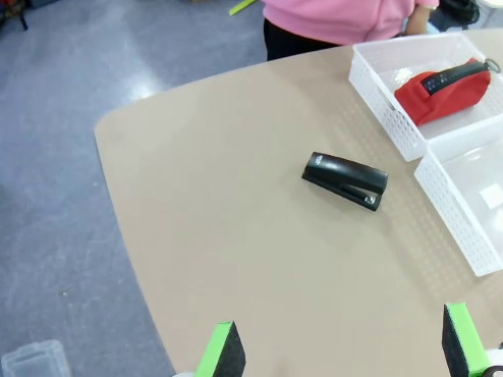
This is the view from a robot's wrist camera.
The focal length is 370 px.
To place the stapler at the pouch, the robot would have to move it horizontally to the right in the image.
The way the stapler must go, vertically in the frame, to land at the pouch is up.
